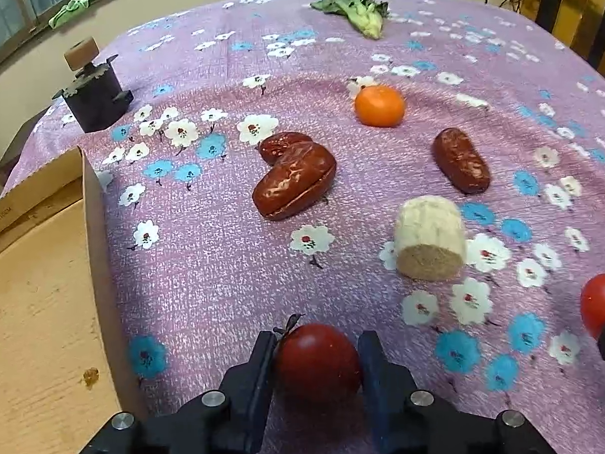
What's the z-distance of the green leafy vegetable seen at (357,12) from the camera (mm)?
About 292 millimetres.

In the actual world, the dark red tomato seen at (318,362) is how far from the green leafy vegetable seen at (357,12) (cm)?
That's roughly 39.7 centimetres.

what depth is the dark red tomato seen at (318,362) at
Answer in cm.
About 9.9 centimetres from the camera.

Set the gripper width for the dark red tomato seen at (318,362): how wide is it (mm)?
It measures about 29 millimetres.

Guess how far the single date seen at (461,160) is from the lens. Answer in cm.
15.5 centimetres.

